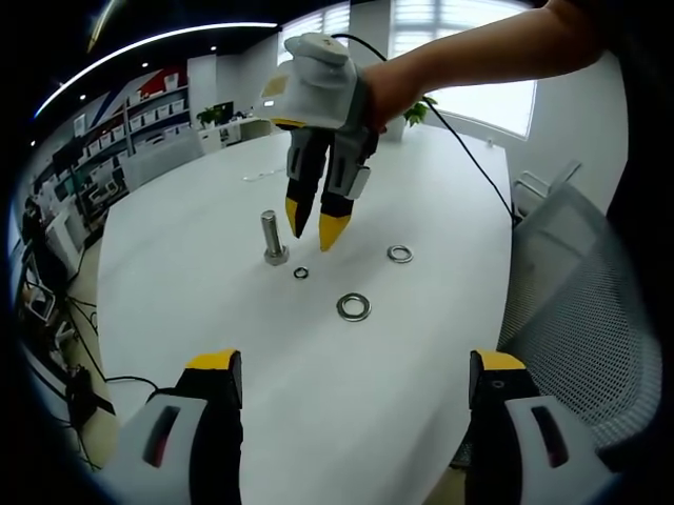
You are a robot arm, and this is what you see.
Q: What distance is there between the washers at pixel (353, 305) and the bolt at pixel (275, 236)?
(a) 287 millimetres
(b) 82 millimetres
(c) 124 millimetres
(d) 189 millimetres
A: (c) 124 millimetres
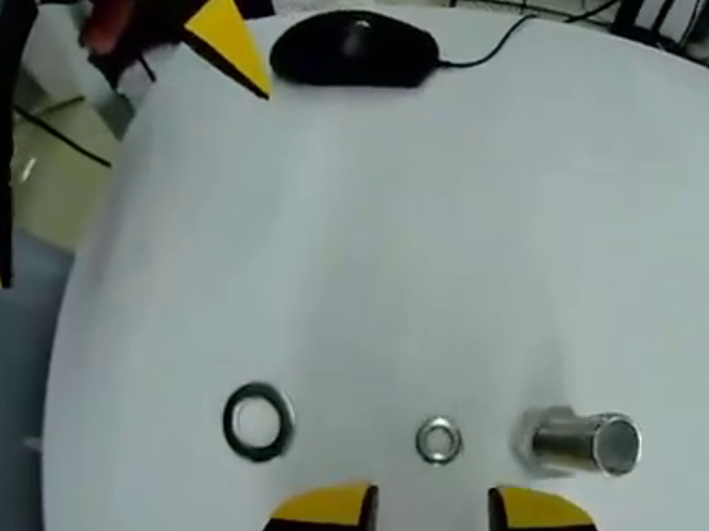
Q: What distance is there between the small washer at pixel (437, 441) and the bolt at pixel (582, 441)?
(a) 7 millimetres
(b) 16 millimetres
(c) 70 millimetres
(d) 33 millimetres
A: (c) 70 millimetres
